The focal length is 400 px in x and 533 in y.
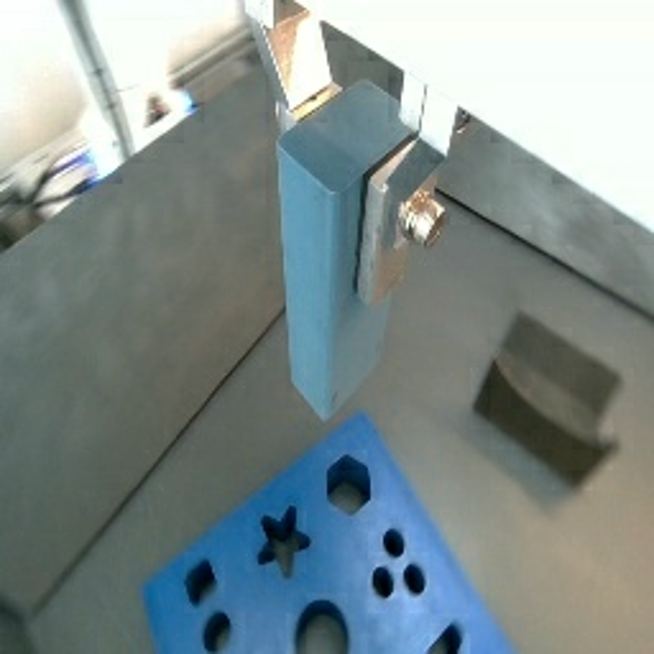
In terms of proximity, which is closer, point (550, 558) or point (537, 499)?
point (550, 558)

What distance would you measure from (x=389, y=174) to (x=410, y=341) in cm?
40.3

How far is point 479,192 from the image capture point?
0.609m

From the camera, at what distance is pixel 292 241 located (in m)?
0.139

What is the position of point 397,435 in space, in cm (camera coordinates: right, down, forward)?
(8.6, 8.8, 44.2)

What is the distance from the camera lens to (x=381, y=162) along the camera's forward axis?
0.392ft

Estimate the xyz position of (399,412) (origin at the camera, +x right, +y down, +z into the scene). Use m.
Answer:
(0.092, 0.071, 0.456)

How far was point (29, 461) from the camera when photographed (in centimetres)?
35.1

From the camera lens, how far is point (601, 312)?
20.35 inches

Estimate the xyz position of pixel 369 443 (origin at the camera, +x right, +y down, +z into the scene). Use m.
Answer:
(0.048, 0.081, 0.383)

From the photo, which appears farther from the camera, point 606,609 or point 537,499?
point 537,499

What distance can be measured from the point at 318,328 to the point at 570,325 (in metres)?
0.479

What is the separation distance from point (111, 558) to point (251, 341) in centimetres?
22.9

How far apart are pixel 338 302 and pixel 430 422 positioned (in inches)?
13.32

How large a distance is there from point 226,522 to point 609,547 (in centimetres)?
36.3

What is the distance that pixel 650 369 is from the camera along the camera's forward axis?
1.559 ft

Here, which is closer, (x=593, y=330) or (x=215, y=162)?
(x=215, y=162)

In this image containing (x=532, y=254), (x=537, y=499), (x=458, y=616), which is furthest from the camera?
(x=532, y=254)

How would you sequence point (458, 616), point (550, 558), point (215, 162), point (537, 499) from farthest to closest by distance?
point (215, 162), point (537, 499), point (550, 558), point (458, 616)

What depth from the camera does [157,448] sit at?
0.427 metres

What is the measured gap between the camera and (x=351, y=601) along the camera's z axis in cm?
31.9

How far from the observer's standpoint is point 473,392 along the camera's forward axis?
0.467m

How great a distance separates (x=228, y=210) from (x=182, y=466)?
8.73 inches
